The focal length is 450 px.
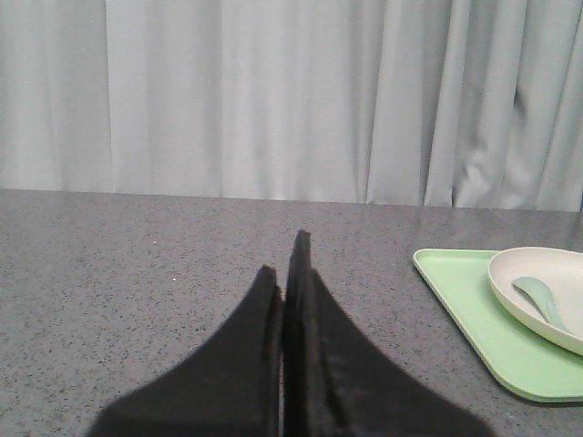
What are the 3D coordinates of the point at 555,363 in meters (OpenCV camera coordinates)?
(0.250, 0.157, 0.428)

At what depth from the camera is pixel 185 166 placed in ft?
2.489

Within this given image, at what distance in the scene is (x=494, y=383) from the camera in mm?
400

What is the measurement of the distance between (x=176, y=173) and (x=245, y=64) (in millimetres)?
217

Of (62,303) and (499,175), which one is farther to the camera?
(499,175)

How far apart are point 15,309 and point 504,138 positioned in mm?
767

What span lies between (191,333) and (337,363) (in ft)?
1.273

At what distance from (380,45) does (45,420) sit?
0.650 m

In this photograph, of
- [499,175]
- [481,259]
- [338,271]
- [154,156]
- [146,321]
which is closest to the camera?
[146,321]

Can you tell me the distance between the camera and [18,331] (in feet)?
1.368

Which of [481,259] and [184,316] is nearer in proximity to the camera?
[184,316]

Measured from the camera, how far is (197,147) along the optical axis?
0.749 m

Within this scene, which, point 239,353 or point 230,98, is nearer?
point 239,353

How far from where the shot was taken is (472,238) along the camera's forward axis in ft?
2.291

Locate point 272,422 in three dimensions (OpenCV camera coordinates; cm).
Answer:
(-0.3, 3.3, 6.6)

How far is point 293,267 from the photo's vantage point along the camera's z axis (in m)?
0.131

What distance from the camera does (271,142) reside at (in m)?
0.760

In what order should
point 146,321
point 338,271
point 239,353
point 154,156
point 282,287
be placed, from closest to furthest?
point 239,353 < point 146,321 < point 282,287 < point 338,271 < point 154,156

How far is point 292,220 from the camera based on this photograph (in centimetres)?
71.5

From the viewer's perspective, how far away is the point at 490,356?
1.411 ft

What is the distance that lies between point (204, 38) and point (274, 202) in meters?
0.289

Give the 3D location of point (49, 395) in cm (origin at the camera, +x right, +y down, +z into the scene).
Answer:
(-18.9, 15.4, 35.0)

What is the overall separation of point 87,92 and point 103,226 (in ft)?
0.713
